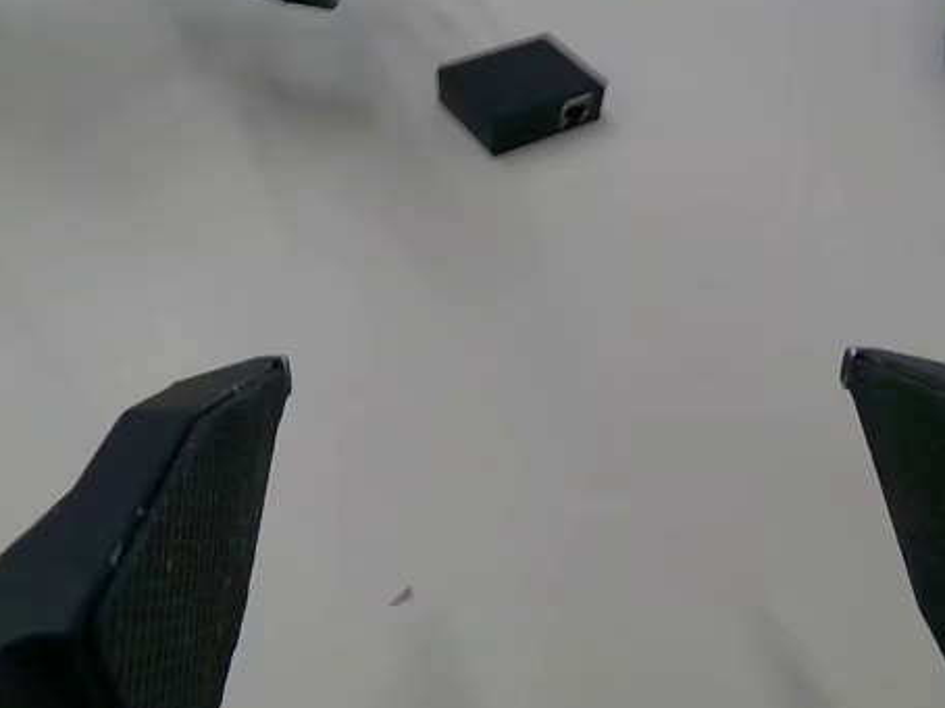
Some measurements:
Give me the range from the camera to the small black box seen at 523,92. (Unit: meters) 0.325 m
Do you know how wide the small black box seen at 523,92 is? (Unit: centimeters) 5.9 cm
